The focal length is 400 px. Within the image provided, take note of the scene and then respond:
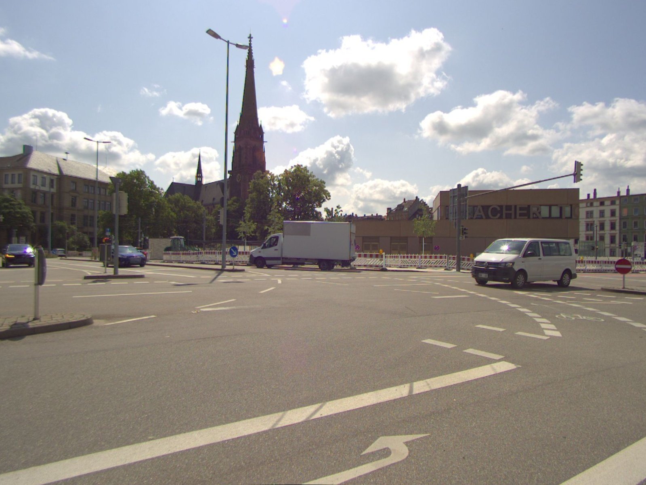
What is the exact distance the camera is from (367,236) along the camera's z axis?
44.3 m

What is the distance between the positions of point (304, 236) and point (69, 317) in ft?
62.9

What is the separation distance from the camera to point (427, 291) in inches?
501

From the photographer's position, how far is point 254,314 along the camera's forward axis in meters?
7.79

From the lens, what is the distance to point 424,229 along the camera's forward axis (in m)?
35.7

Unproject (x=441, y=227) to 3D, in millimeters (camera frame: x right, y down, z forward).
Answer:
(12354, -1531, 42642)

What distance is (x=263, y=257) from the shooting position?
25.9 m

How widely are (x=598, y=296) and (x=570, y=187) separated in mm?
32041

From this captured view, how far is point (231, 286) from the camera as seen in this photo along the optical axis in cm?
1189

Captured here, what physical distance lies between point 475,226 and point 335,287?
33108 mm

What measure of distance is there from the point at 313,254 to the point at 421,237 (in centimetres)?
2124

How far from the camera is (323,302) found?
31.9 ft

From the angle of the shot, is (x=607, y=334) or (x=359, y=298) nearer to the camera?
(x=607, y=334)

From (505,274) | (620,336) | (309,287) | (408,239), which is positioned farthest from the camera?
(408,239)

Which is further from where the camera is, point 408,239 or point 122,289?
point 408,239

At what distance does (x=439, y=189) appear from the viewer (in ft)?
140

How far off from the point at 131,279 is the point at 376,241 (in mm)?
32967

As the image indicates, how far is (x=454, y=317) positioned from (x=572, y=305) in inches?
171

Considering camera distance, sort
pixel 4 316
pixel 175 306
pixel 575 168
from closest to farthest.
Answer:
pixel 4 316
pixel 175 306
pixel 575 168

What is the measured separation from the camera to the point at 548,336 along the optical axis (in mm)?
6830

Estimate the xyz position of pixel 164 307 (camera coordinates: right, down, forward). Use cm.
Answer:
(-336, 132, 820)

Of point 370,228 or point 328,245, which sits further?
point 370,228

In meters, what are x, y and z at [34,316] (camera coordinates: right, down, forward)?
(-4.78, 1.17, 6.31)
